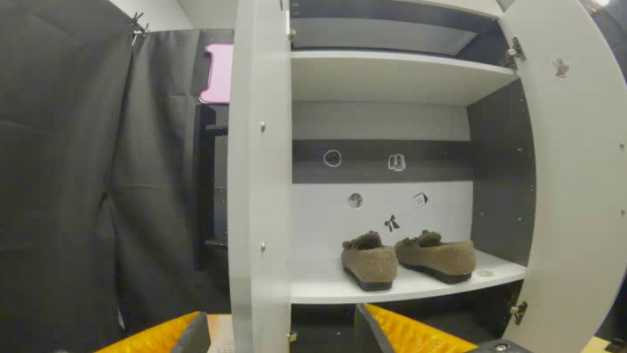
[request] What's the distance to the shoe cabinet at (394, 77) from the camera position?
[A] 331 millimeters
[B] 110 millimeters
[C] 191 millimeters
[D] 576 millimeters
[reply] [D] 576 millimeters
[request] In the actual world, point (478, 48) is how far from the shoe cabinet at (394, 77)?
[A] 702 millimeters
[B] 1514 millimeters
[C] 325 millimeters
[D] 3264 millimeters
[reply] [C] 325 millimeters
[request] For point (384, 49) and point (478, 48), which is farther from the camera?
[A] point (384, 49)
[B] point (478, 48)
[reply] [A] point (384, 49)
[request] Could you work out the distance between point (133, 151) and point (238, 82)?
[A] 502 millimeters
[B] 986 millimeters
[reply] [B] 986 millimeters
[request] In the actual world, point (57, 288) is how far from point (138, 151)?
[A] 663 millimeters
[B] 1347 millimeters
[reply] [A] 663 millimeters
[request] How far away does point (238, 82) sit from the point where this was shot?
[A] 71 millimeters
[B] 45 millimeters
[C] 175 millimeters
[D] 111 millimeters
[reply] [C] 175 millimeters
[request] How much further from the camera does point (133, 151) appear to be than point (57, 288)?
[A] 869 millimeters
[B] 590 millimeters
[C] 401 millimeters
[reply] [C] 401 millimeters
